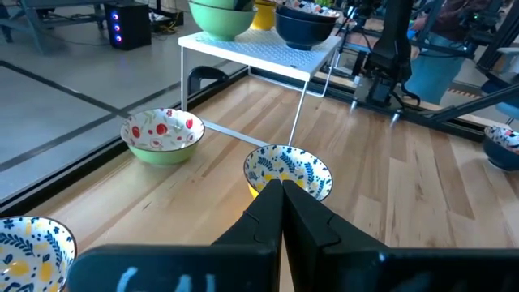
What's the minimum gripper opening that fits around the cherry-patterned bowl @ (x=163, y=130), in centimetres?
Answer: 11.3 cm.
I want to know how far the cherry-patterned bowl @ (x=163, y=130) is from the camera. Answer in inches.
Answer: 17.3 in.
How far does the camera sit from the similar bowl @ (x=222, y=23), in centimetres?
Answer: 41.6 cm.
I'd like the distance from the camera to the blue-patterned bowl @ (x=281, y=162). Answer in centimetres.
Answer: 40.3 cm.
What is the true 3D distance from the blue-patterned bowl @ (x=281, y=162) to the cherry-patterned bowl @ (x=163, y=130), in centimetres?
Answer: 20.5 cm.
